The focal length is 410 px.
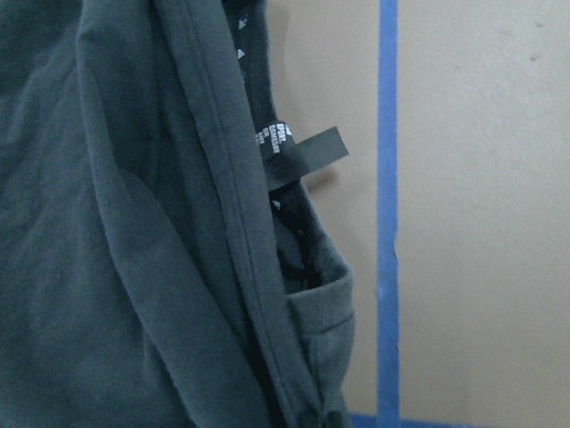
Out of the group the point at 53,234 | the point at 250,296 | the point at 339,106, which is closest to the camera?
the point at 250,296

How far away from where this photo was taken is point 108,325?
174mm

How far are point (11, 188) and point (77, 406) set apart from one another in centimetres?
11.0

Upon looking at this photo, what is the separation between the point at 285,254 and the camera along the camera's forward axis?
18.7 centimetres

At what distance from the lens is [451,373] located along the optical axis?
0.18 meters

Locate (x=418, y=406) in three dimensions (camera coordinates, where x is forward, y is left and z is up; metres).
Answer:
(0.180, -0.058, -0.085)

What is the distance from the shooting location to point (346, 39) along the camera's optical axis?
9.39 inches

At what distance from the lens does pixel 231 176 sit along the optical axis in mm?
155

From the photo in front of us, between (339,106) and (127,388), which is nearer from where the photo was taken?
(127,388)

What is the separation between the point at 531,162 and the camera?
20.1 centimetres

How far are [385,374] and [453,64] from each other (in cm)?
16.3

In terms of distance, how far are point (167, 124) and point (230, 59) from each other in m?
0.04

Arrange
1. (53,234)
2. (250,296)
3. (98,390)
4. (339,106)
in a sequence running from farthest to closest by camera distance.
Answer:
(339,106) > (53,234) > (98,390) > (250,296)

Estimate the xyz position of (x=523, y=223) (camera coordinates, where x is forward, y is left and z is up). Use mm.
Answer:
(194, -112, -5)

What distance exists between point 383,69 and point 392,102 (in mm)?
21

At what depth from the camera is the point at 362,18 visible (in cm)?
24.0

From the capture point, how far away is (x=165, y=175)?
0.18m

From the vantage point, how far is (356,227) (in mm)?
208

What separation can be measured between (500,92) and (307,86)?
4.00 inches

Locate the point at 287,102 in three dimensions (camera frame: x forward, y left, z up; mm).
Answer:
(235, -1, 62)

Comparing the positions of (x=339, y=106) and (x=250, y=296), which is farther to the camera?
(x=339, y=106)

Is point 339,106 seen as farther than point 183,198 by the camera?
Yes

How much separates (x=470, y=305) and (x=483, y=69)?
0.405 ft
